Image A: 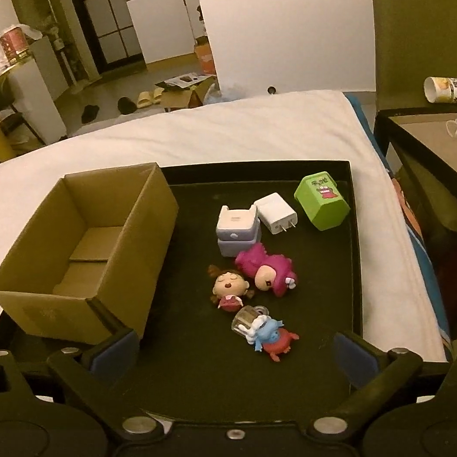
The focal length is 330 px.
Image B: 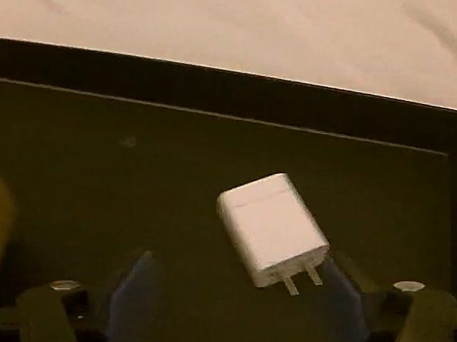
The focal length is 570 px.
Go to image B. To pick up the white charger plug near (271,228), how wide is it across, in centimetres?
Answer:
roughly 4.0 centimeters
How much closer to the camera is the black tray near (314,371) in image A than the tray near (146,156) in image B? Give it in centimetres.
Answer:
4.3 centimeters
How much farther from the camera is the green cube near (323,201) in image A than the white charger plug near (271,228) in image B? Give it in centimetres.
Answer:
8.9 centimeters
